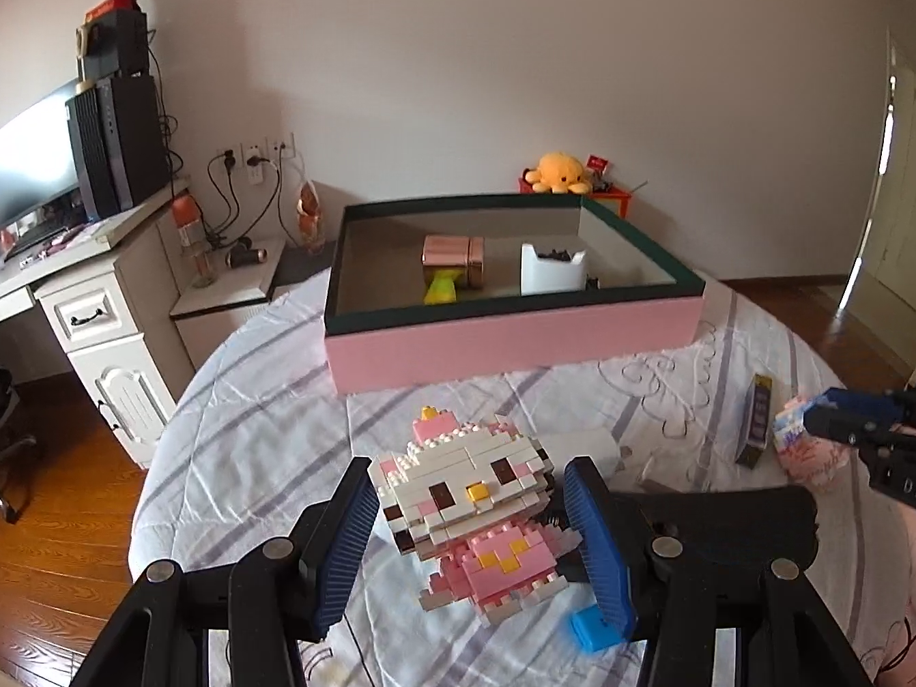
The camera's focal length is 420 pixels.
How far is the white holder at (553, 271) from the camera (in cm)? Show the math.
True span ≈ 5.1 cm
Opposite edges: (520, 269), (586, 269)
Span in the image = 586 − 520 = 66 px
Depth = focal length × true span / span in the image = 420 × 5.1 / 66 = 32.5 cm
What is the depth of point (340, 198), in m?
1.239
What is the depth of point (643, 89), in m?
1.210
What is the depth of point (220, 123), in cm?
97.8
